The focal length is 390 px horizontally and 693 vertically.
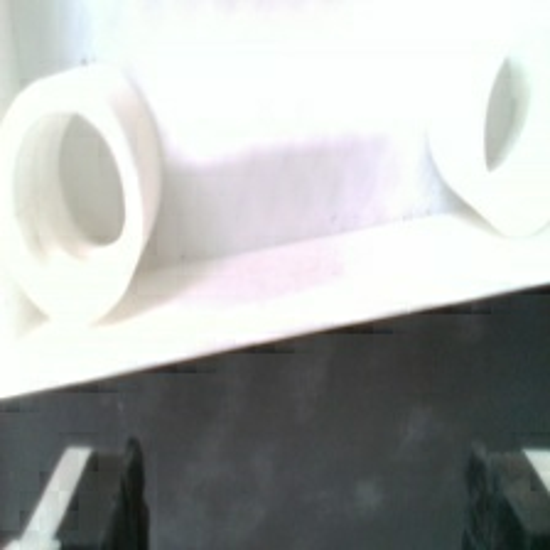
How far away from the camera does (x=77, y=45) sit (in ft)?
0.36

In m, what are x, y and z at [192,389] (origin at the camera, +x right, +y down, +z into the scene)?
(-0.030, 0.023, 0.133)

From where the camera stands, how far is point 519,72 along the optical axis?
12.0cm

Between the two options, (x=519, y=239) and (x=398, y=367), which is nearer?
(x=519, y=239)

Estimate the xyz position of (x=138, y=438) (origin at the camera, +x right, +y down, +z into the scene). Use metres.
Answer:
(-0.048, 0.033, 0.134)

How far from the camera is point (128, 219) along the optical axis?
92 mm

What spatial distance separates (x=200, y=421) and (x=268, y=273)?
45 mm

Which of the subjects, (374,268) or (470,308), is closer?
(374,268)

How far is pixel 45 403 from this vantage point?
0.13 metres

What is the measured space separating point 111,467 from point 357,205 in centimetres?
8.4

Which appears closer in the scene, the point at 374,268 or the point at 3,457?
the point at 374,268

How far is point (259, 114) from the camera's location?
11.8 cm

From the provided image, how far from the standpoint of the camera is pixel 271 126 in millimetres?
119

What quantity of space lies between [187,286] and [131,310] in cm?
1.6

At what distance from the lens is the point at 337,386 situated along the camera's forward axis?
13.8 centimetres

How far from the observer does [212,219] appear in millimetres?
122

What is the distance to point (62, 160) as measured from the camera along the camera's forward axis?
0.11 meters

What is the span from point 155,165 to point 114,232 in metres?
0.02

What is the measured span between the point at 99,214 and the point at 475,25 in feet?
0.39

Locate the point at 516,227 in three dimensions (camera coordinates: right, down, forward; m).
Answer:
(0.065, -0.007, 0.107)

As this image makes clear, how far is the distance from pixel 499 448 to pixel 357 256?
0.08 meters
